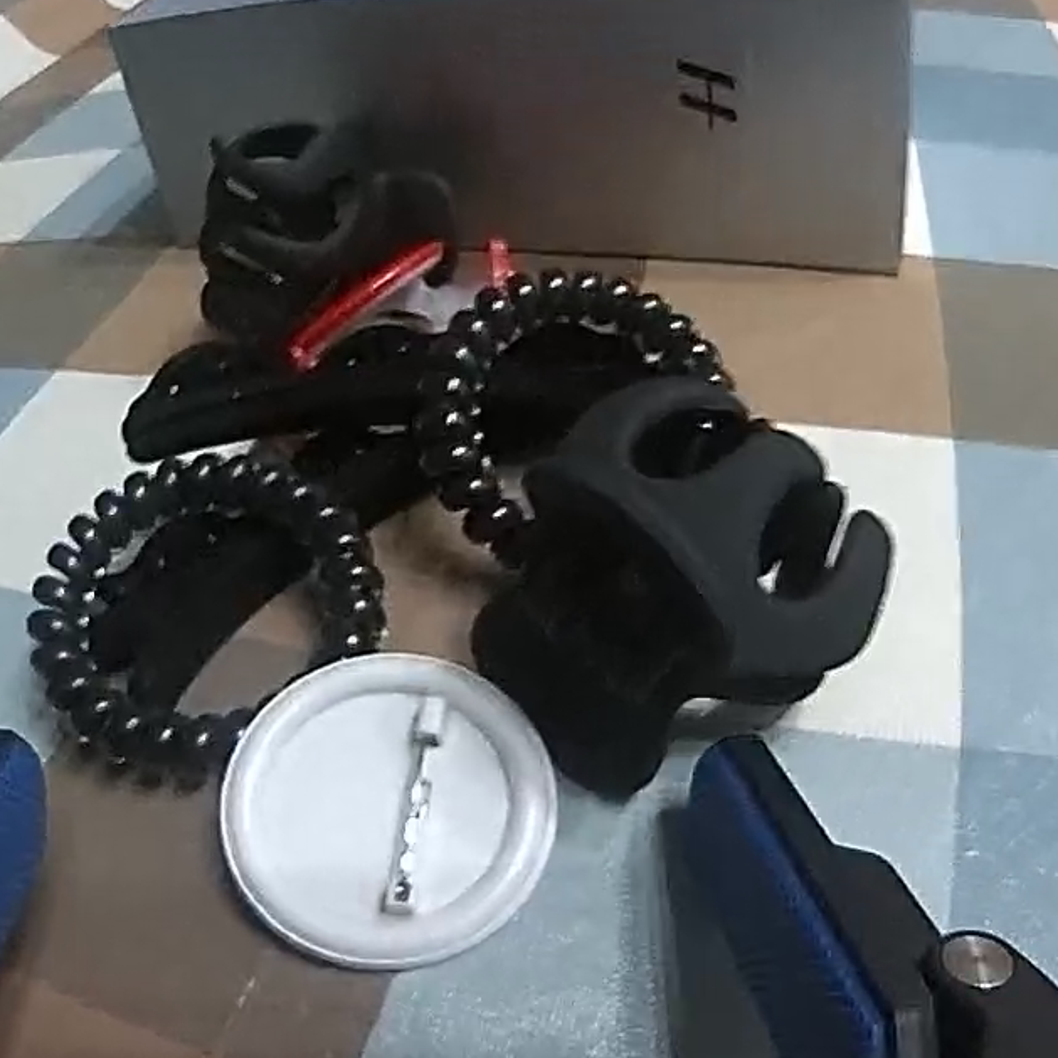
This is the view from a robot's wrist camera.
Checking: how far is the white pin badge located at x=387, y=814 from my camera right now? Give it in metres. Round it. Its depth is about 0.12 metres.
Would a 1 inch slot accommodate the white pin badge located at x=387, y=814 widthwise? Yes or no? No.
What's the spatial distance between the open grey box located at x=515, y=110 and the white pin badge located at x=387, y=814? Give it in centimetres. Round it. They're about 15 centimetres apart.
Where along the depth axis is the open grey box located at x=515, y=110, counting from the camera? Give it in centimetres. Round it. Close to 21 centimetres.
